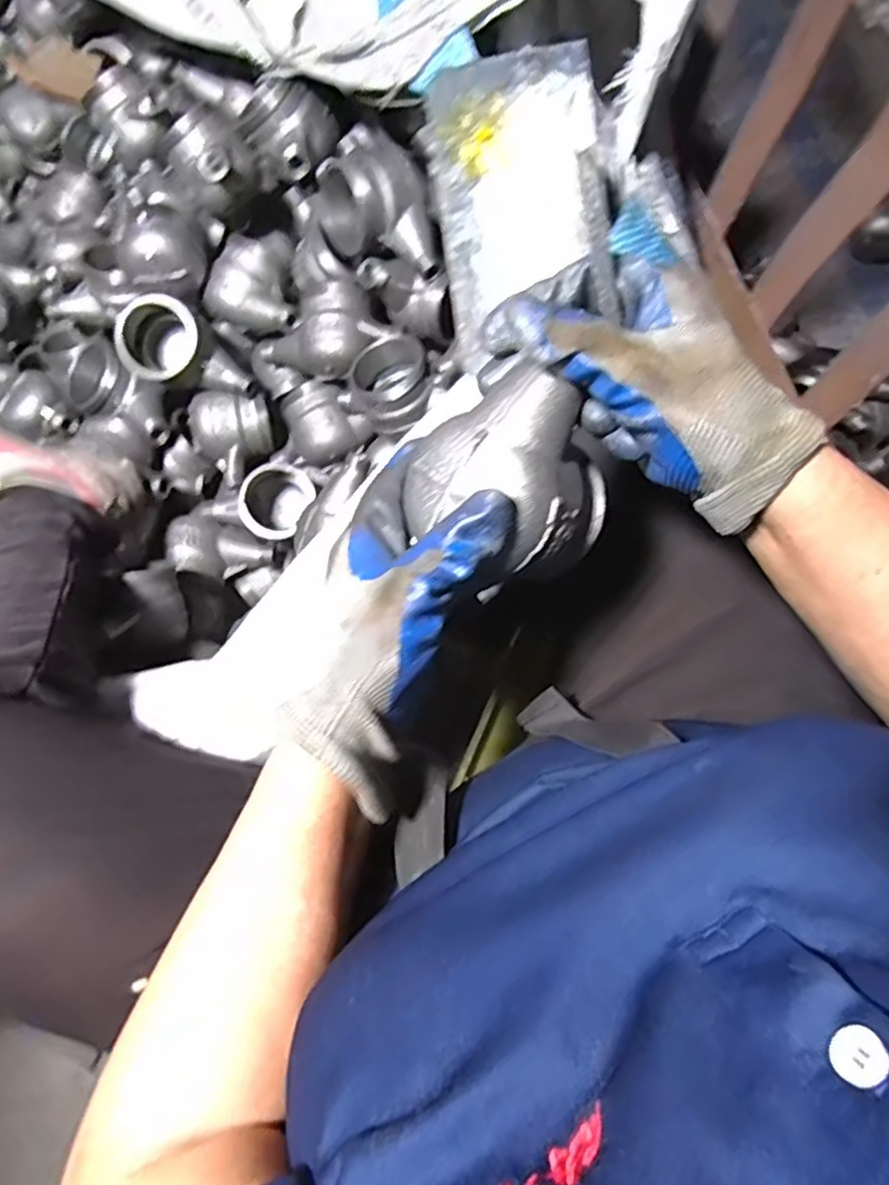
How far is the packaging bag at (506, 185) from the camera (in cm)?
50.5
